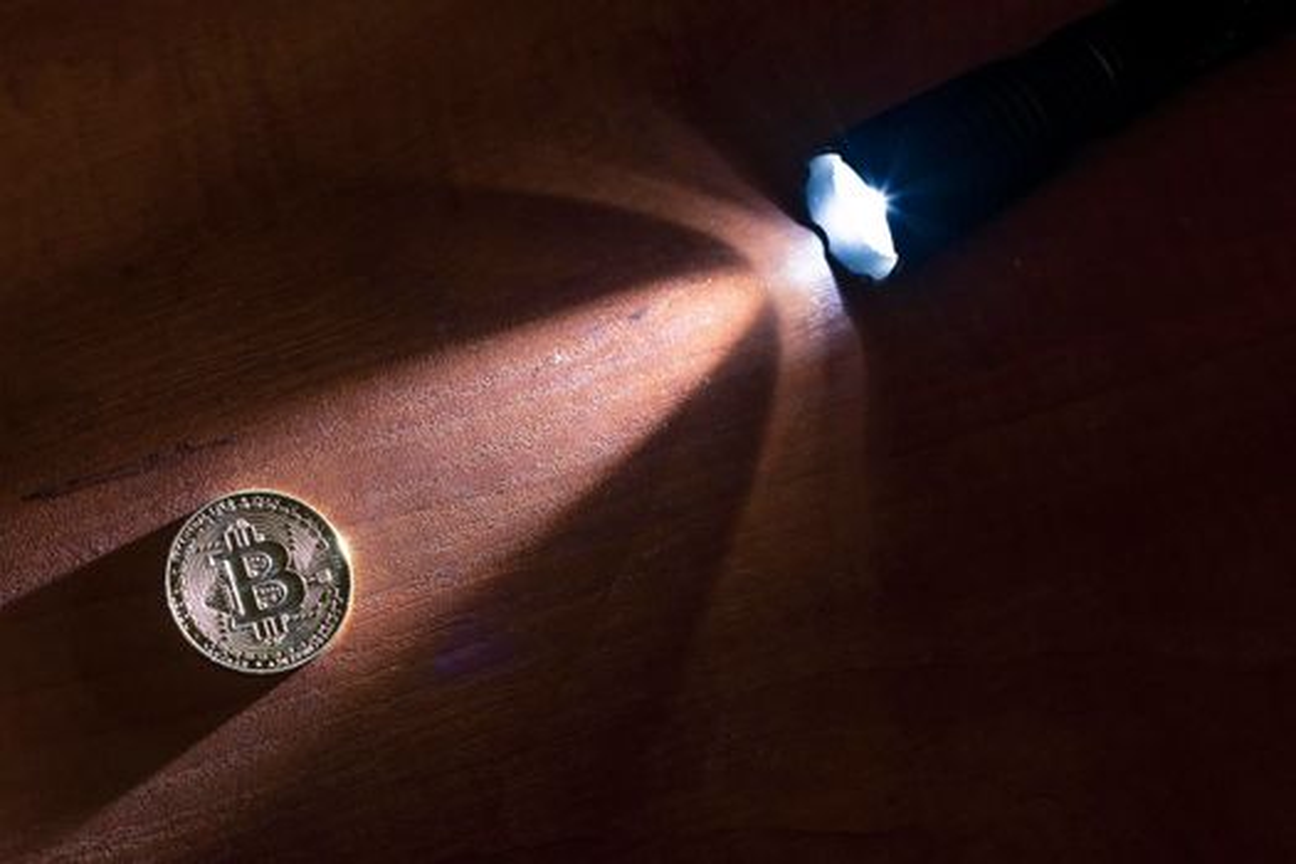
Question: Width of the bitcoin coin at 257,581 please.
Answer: 4.0 centimetres wide.

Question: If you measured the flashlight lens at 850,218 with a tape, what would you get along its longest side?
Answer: Looks like 2.9 centimetres.

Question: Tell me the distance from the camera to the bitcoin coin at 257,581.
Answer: Roughly 45.1 centimetres.

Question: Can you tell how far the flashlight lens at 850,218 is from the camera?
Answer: Close to 44.7 centimetres.

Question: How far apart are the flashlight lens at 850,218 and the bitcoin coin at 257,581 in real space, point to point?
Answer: Roughly 14.7 centimetres in a straight line.

